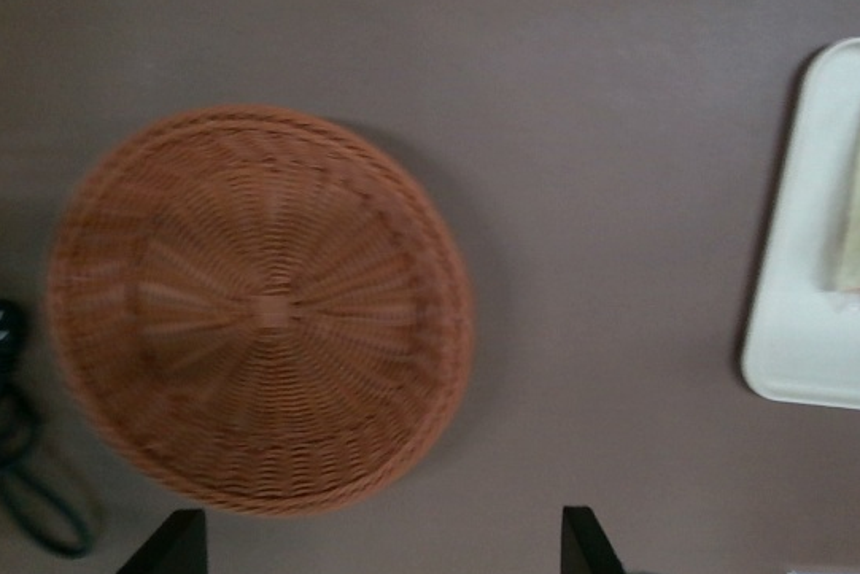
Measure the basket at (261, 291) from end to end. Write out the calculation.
Real size ≈ 28.8 cm
Edges: (48, 310), (471, 310)
Apparent size = 471 − 48 = 423 px
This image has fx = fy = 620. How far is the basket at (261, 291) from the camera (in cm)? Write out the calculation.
Depth = focal length × real size / apparent size = 620 × 28.8 / 423 = 42.2 cm
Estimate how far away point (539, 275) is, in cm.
46.6
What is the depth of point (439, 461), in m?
0.497
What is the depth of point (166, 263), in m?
0.452
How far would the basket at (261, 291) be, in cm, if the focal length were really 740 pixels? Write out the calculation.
Depth = focal length × real size / apparent size = 740 × 28.8 / 423 = 50.4 cm
